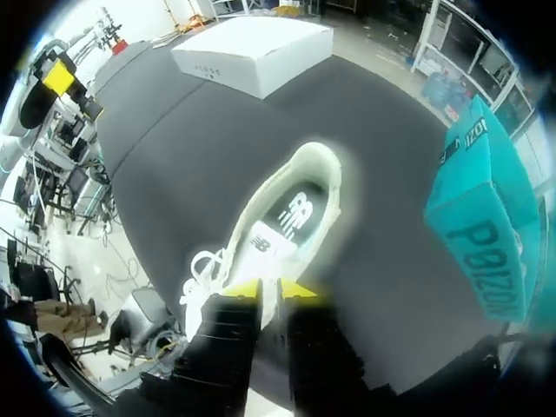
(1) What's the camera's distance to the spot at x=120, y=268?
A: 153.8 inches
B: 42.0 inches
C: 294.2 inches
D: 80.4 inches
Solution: B
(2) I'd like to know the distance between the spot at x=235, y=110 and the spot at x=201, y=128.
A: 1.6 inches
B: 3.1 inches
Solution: B
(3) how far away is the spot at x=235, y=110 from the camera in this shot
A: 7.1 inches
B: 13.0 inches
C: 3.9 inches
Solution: B
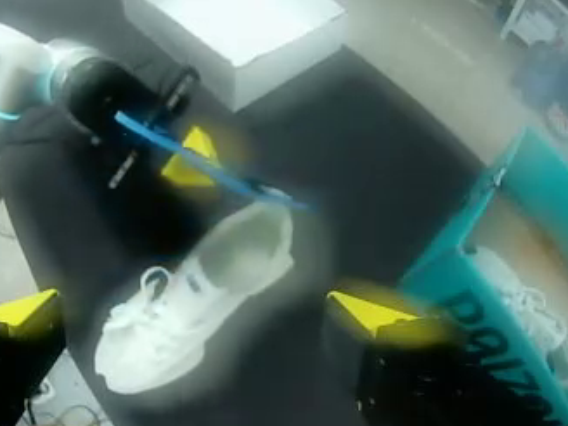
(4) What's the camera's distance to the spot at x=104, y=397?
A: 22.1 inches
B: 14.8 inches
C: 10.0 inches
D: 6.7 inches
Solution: B
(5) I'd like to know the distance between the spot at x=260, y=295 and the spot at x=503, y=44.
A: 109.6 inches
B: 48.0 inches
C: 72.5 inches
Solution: A
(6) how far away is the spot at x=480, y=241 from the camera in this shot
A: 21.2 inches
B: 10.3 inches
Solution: A
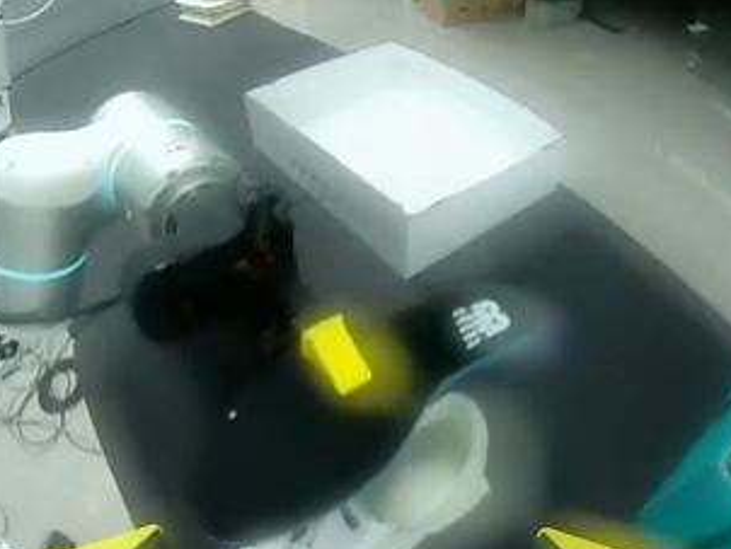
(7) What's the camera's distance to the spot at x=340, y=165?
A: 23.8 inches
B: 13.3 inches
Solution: A
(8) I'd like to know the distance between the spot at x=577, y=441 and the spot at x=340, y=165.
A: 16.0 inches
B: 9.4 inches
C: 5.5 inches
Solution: A
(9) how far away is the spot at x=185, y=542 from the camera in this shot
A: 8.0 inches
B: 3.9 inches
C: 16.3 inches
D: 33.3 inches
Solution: C
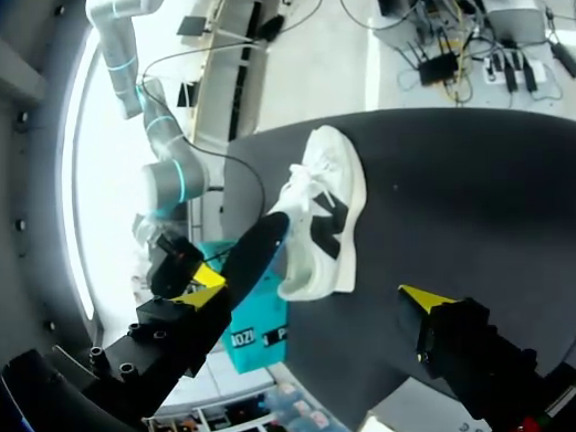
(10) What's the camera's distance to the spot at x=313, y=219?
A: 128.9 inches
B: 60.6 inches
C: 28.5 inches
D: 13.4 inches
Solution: D
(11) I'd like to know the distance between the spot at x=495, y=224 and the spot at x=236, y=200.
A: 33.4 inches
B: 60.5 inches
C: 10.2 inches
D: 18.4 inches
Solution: A
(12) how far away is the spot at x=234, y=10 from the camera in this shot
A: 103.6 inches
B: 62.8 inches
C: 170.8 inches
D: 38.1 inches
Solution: A
